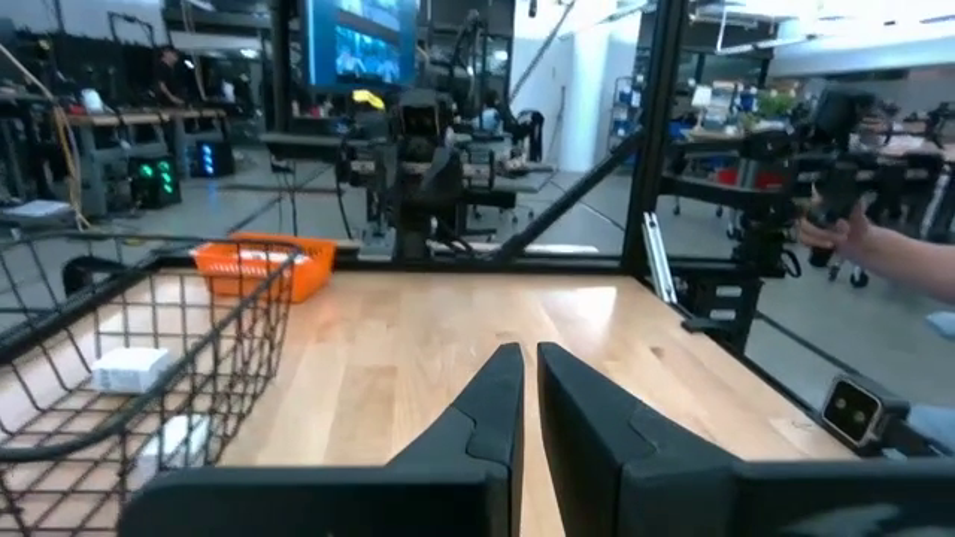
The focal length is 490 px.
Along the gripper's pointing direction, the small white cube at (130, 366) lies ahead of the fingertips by 239 millimeters.
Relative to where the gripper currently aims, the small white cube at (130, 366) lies 293 millimeters to the left and 146 millimeters down.
